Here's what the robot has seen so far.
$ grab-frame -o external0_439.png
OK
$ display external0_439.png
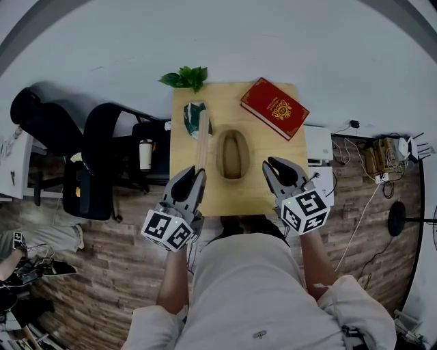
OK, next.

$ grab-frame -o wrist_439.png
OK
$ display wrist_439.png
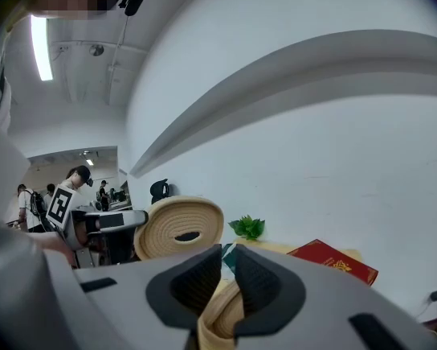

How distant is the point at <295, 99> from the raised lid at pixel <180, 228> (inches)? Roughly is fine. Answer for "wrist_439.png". 24 inches
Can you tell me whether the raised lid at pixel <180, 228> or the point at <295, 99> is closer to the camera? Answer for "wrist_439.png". the raised lid at pixel <180, 228>
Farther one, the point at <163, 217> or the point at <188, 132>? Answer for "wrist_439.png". the point at <188, 132>
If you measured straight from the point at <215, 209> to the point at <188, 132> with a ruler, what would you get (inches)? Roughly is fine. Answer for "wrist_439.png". 31 inches
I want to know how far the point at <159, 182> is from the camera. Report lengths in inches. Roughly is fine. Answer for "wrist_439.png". 44 inches
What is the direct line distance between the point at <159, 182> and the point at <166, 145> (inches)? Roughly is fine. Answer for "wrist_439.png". 15 inches
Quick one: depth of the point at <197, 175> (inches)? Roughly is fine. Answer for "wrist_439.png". 35 inches
